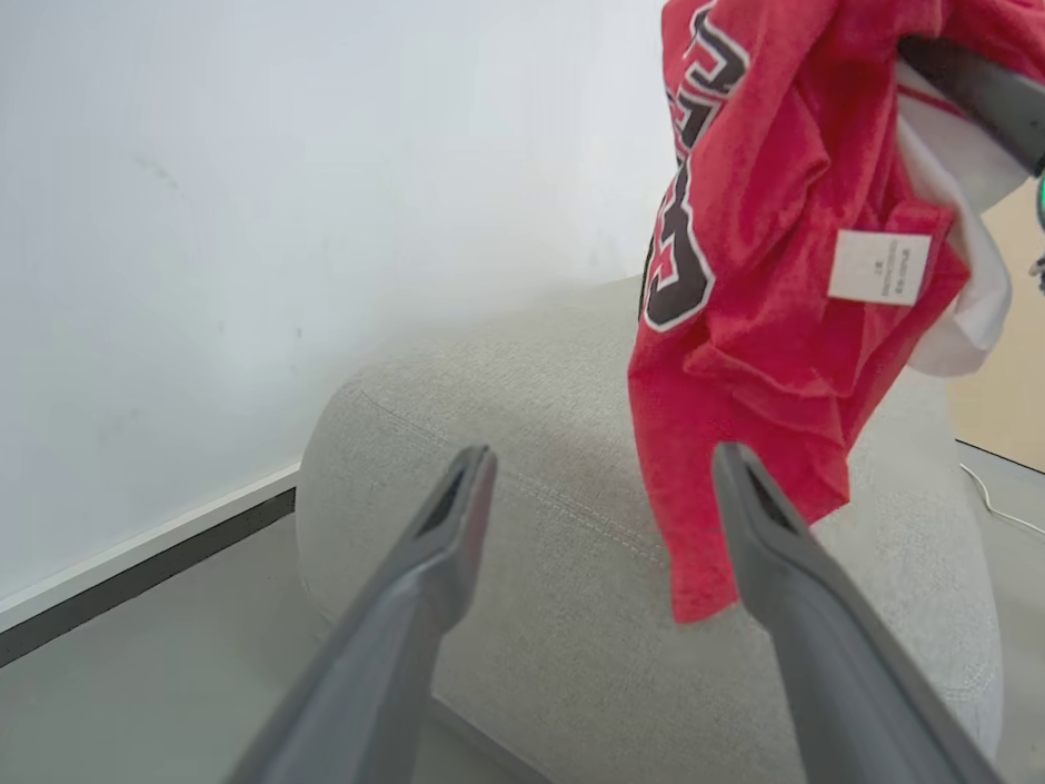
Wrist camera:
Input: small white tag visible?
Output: Yes.
